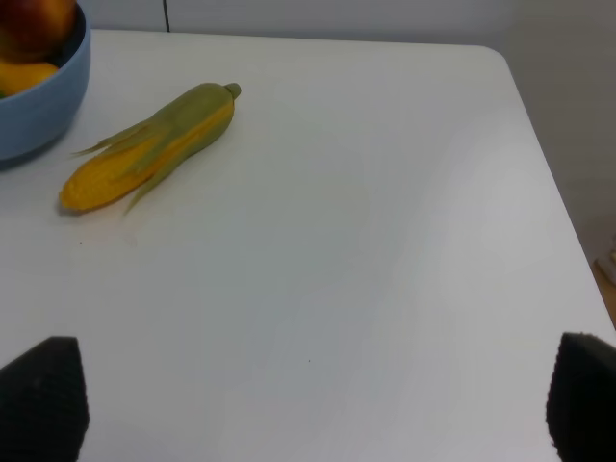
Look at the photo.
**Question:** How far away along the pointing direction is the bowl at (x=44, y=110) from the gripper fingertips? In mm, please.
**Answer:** Approximately 383 mm

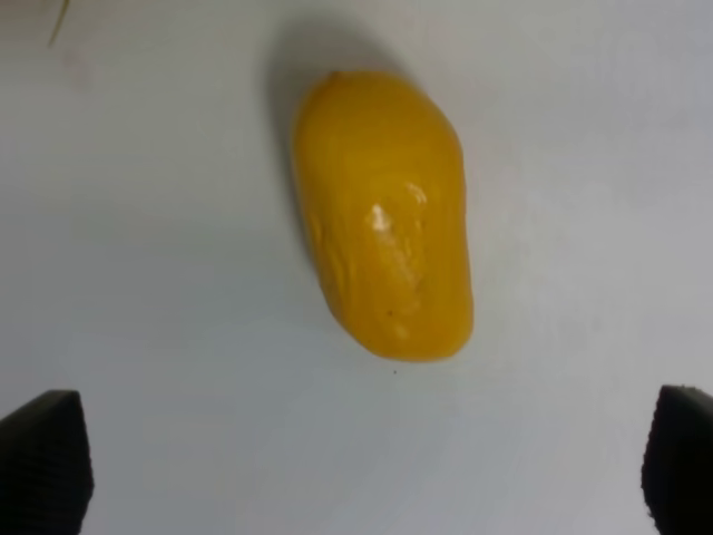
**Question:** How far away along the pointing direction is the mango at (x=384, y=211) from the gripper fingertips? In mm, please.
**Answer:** Approximately 115 mm

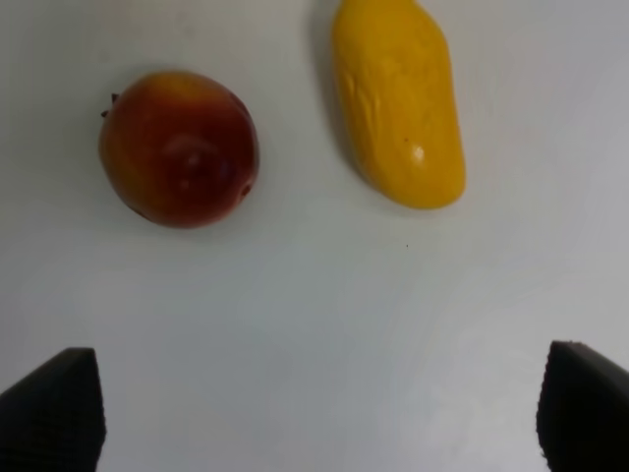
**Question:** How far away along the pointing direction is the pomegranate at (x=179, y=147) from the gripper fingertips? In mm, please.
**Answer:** Approximately 175 mm

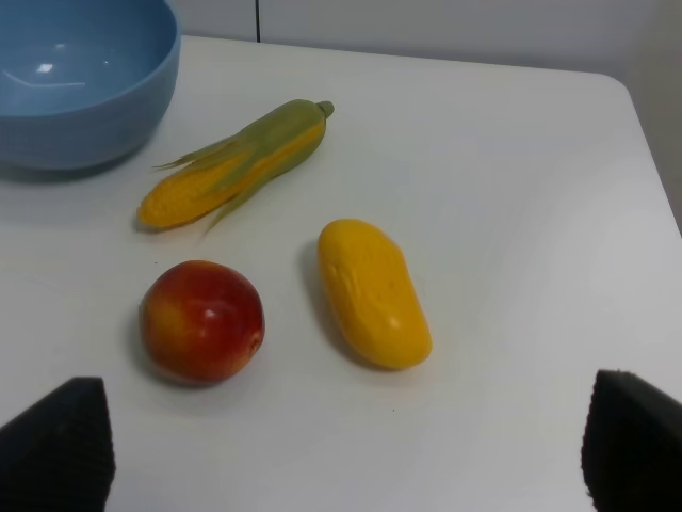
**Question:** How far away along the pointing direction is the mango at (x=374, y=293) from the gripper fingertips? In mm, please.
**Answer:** Approximately 283 mm

